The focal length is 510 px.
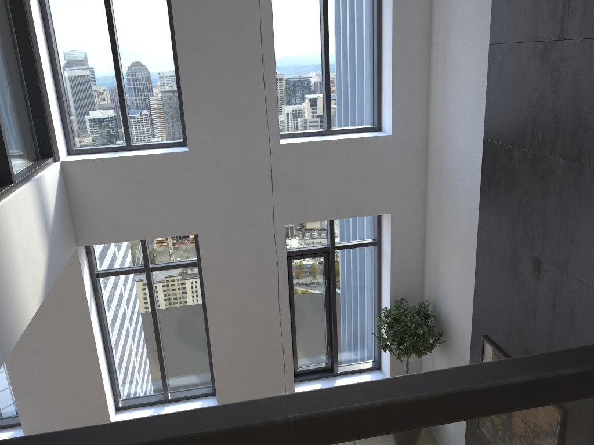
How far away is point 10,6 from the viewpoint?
4784 millimetres

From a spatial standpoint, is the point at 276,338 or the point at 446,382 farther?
the point at 276,338

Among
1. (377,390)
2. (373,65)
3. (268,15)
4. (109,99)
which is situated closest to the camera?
(377,390)

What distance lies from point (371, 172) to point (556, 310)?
9.44ft

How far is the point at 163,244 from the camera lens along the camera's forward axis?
6.27 metres

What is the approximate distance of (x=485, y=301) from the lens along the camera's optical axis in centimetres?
447

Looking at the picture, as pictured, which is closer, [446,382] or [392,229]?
[446,382]

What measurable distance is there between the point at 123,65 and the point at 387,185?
3.26m

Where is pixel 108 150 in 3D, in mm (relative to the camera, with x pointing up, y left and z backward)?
(795, 2088, -5707)

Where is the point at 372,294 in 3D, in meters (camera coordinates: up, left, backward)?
(-0.99, -1.03, -7.02)

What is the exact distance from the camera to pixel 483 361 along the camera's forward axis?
4.58 meters

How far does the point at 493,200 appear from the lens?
417 cm

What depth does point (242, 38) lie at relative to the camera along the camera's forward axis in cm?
530

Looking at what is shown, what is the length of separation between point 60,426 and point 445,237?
16.7ft

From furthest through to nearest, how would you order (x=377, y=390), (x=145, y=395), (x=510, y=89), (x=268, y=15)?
(x=145, y=395) > (x=268, y=15) > (x=510, y=89) > (x=377, y=390)

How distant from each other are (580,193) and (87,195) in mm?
4594

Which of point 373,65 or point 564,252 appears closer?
point 564,252

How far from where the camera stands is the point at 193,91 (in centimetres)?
537

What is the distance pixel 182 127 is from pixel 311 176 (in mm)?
1558

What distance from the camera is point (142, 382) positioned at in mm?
6755

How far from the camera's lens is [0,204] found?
3.70m

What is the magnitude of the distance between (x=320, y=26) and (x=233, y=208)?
230 cm

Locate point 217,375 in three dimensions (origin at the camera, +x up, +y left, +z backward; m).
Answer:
(-1.91, 0.99, -6.41)
